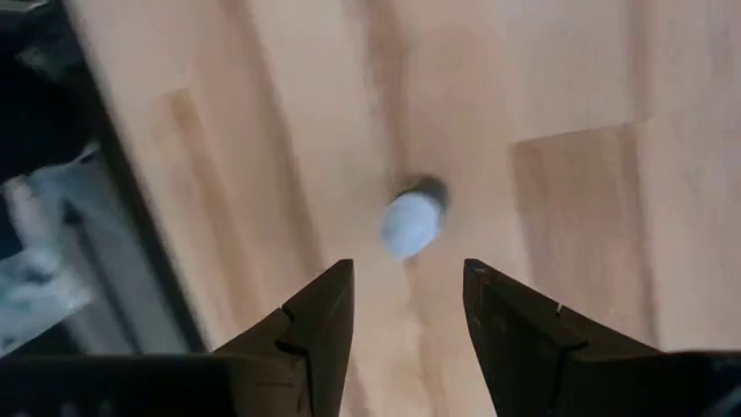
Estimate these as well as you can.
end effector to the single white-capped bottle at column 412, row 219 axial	1.3 centimetres
